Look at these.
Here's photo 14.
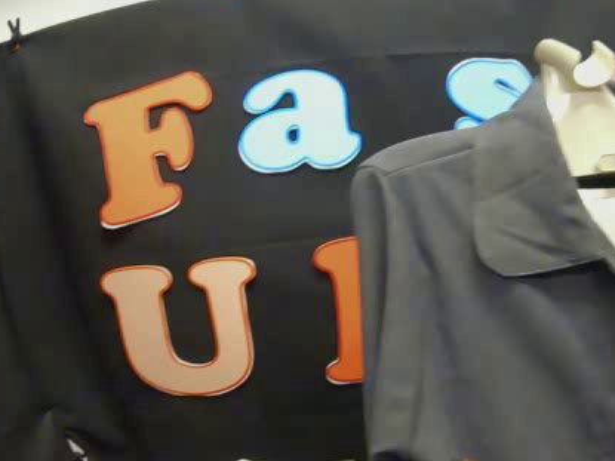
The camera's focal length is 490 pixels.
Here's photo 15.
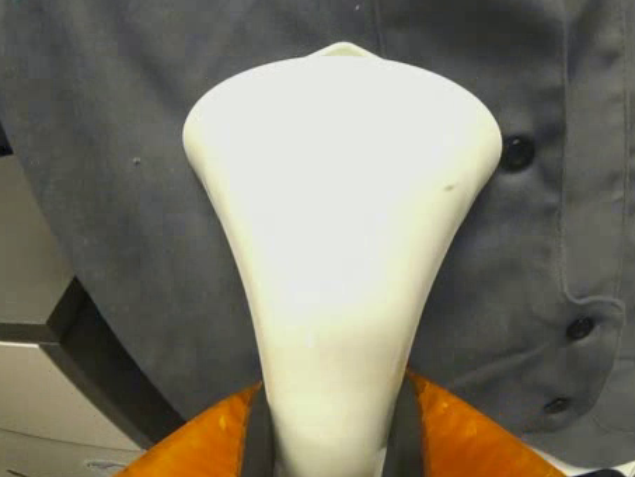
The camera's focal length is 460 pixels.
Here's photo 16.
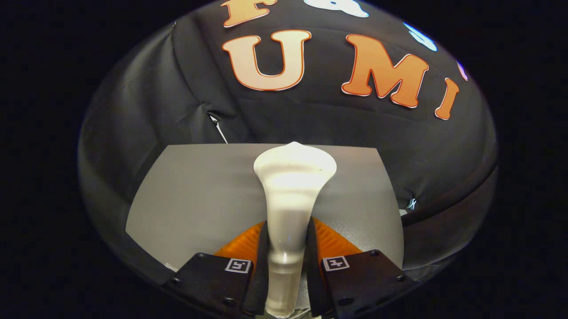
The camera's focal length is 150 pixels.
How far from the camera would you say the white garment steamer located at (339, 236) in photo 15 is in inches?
5
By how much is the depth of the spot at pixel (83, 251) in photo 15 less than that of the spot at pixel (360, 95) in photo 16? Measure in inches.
13
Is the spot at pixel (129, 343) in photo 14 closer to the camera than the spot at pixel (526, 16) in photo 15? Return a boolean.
false
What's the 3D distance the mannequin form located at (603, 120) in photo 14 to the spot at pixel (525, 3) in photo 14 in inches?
38
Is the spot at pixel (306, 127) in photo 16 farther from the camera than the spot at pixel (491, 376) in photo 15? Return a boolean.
true
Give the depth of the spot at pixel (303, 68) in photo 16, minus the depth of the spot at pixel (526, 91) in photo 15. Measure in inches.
12
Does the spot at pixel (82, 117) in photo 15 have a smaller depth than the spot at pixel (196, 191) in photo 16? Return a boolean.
true
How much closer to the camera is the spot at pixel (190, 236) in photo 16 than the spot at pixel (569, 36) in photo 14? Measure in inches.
35
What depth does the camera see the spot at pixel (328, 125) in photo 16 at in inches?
27
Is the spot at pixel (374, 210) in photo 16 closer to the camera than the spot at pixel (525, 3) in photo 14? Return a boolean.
true
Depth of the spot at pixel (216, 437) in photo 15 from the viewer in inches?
4
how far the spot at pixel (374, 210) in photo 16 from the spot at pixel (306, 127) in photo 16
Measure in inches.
25
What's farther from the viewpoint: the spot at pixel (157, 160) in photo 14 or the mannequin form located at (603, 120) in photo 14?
spot at pixel (157, 160) in photo 14
